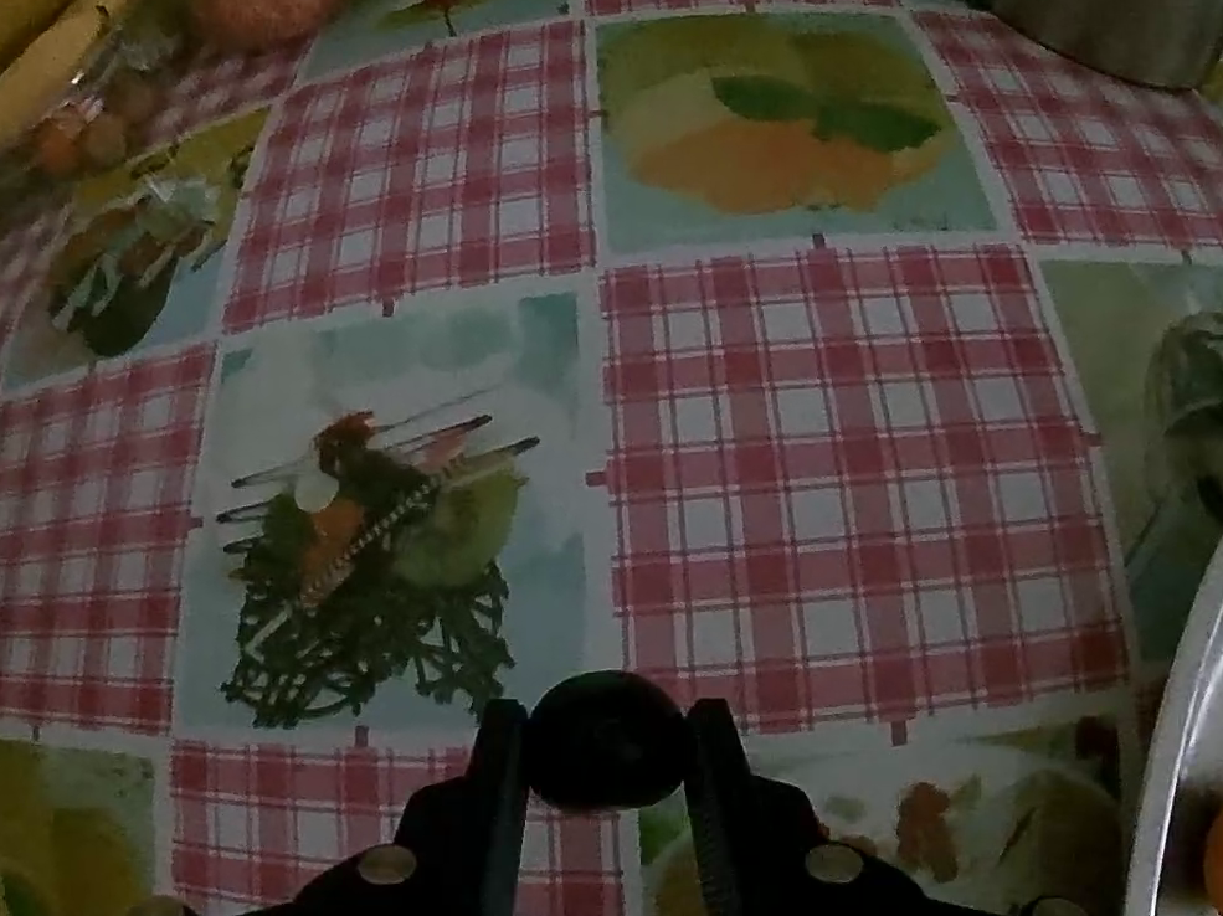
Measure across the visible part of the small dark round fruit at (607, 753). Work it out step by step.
Actual span ≈ 2.2 cm
Edge pixels: (607, 670), (607, 811)
Span in the image = 811 - 670 = 141 px
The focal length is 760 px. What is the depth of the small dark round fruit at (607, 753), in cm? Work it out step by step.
Depth = focal length × actual span / span in the image = 760 × 2.2 / 141 = 11.9 cm
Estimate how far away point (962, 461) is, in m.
0.169
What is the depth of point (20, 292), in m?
0.254
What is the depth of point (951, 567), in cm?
16.2
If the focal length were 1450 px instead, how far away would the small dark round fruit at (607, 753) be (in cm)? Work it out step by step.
Depth = focal length × actual span / span in the image = 1450 × 2.2 / 141 = 22.6 cm
